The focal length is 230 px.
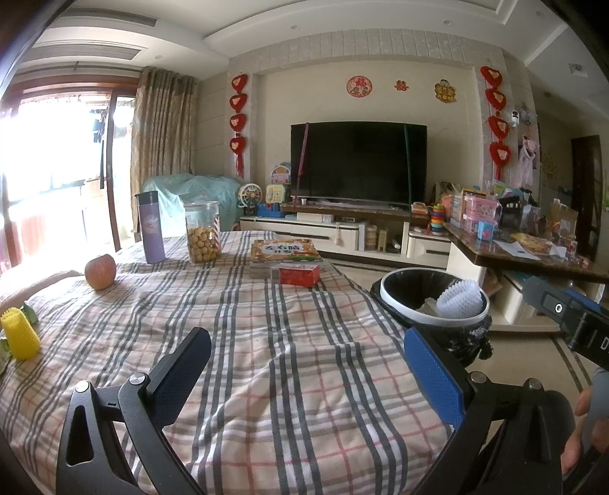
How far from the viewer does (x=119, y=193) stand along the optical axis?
72.63 inches

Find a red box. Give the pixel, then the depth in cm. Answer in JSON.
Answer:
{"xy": [299, 274], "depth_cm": 41.8}

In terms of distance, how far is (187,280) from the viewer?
17.84 inches

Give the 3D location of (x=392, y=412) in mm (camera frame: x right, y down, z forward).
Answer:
(81, 143, 180)

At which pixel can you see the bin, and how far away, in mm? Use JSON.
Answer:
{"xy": [396, 280], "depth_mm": 429}

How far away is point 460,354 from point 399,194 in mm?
1684

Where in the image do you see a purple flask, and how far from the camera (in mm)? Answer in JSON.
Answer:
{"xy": [152, 227], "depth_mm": 516}

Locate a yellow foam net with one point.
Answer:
(21, 335)

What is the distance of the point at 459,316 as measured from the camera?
1.056 ft

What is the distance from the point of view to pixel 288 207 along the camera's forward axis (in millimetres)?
2002

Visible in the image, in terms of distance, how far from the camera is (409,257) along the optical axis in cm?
169.7

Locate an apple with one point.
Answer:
(100,271)

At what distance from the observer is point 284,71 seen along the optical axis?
1877mm

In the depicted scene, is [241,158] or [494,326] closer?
[494,326]

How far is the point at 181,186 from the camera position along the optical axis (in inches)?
79.85

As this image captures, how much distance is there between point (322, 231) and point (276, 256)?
1.414 m

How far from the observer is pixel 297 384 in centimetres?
22.1

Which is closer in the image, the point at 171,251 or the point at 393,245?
the point at 171,251

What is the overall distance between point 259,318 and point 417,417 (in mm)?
249

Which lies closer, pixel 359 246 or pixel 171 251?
pixel 171 251

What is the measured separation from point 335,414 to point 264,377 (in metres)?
0.084

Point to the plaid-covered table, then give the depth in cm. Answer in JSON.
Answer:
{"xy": [266, 342], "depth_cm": 27.9}

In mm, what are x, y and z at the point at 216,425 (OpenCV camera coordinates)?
(-83, 147, 162)
